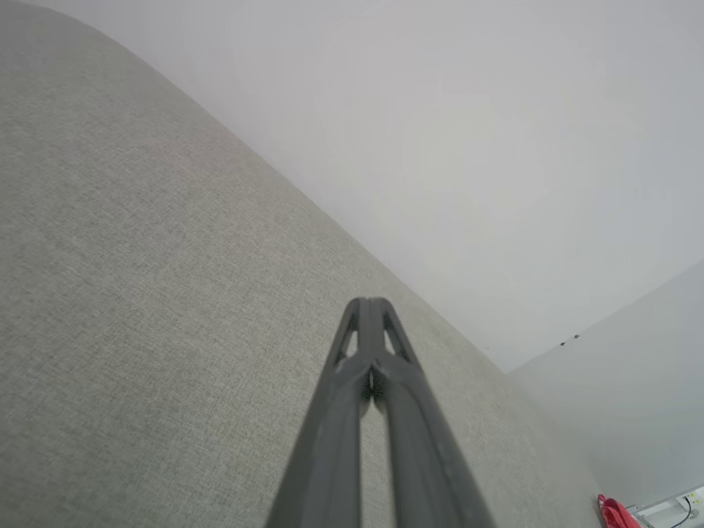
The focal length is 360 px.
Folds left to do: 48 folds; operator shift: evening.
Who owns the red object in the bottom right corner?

Can't tell from the photo.

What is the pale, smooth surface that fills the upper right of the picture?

It is a plain white wall.

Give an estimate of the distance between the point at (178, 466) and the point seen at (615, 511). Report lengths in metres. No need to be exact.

around 0.59 m

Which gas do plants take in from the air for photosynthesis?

Plants take in carbon dioxide for photosynthesis.

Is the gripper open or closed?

The gripper is closed, with its fingertips together.

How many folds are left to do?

There are 48 folds left to do.

